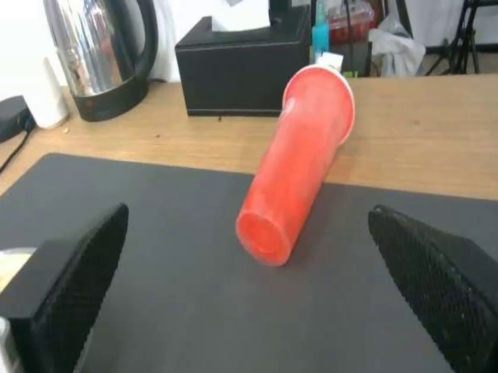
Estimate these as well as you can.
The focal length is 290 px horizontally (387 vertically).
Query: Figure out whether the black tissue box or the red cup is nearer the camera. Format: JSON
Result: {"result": "red cup"}
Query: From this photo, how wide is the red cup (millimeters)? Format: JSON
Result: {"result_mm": 65}
